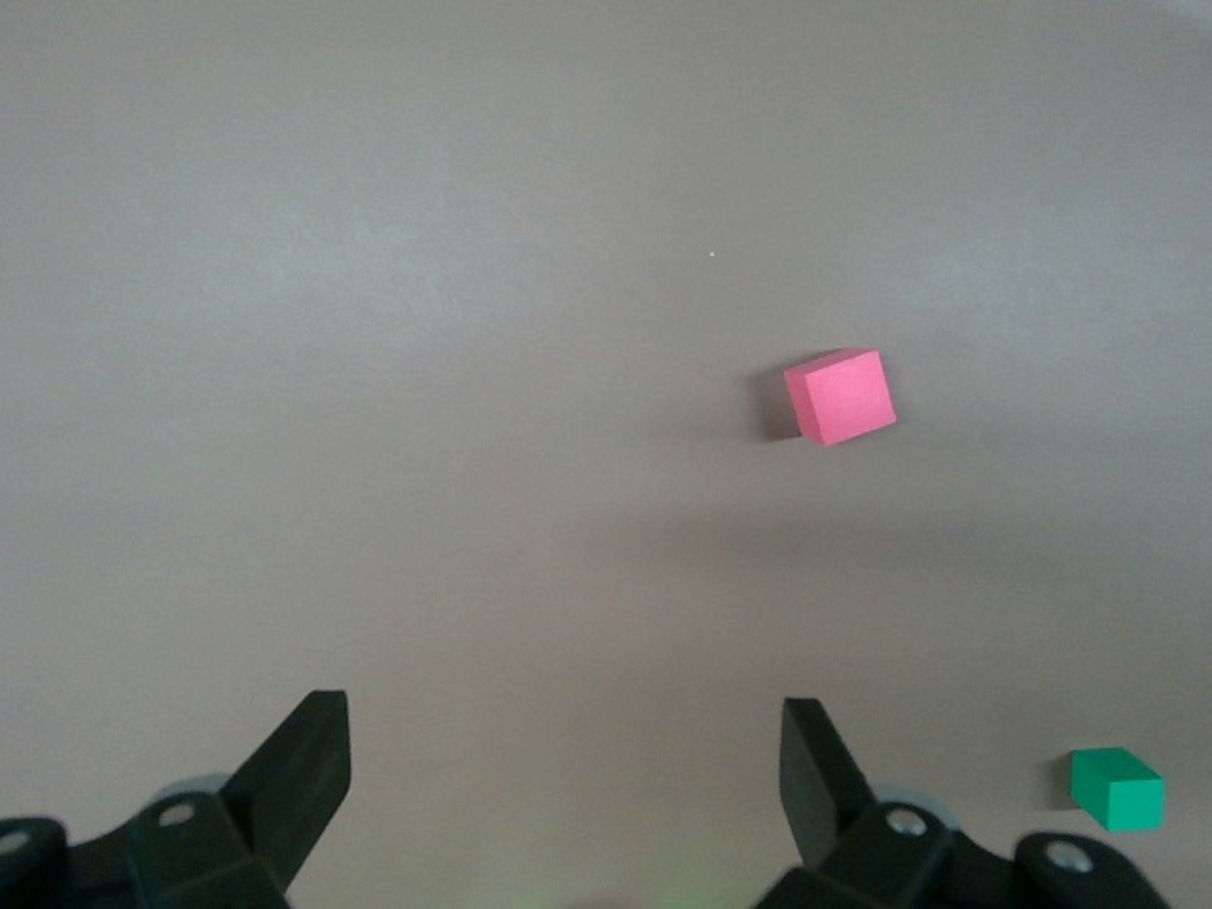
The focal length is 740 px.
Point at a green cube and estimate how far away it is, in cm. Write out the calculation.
Location: (1116, 786)
Opposite edges: (1117, 748), (1117, 830)
Apparent span = 830 − 748 = 82 px
Actual span ≈ 7.2 cm
Depth = focal length × actual span ÷ apparent span = 740 × 7.2 ÷ 82 = 65.0 cm
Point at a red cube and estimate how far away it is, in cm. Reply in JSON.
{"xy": [837, 396], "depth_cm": 56.5}
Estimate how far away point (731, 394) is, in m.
0.623
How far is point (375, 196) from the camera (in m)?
0.586
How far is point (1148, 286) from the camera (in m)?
0.617
